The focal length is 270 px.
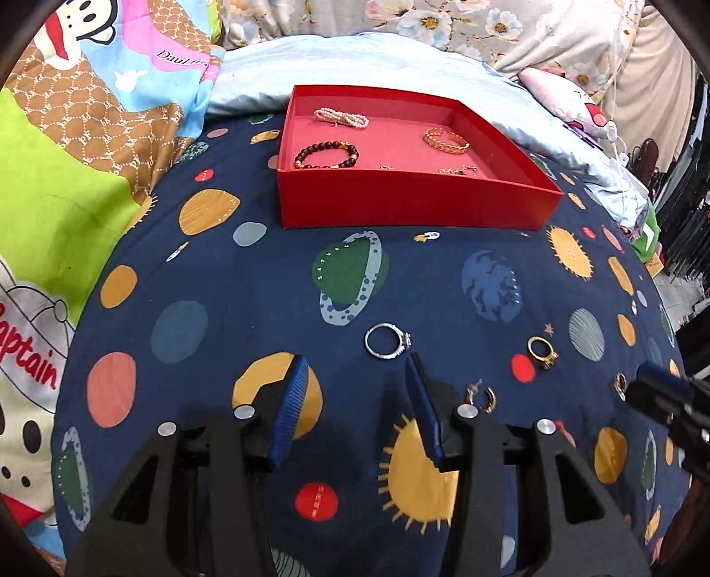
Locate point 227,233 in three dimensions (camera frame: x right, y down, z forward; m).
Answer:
(-0.092, -0.040, 0.179)

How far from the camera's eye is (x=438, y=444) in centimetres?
6.7

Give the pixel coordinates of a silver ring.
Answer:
(387, 341)

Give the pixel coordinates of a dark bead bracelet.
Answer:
[326,156]

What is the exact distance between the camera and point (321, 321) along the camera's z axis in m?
0.147

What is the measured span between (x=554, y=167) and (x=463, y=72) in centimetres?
62.3

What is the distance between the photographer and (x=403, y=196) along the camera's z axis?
0.172m

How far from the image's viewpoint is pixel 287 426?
82 millimetres

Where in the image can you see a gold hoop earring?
[482, 397]

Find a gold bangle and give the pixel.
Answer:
[446, 140]

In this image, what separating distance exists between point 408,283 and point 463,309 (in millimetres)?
38

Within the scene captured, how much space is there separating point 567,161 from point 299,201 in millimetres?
549

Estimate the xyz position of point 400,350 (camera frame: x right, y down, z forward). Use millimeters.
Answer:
(24, 33, 141)

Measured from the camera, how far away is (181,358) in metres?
0.124

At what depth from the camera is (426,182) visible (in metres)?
0.164

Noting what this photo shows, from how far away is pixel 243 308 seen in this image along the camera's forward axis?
146 mm

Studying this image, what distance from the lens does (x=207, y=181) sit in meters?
0.217

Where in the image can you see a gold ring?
(542, 352)

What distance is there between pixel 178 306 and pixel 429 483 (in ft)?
0.557

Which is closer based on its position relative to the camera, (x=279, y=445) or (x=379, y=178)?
(x=279, y=445)

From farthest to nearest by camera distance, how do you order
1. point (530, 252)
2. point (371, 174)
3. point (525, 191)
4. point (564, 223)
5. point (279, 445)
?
1. point (564, 223)
2. point (530, 252)
3. point (525, 191)
4. point (371, 174)
5. point (279, 445)

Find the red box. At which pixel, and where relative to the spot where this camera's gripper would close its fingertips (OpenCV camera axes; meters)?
(413,209), offset (0.041, -0.090, 0.051)

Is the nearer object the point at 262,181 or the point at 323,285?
the point at 323,285
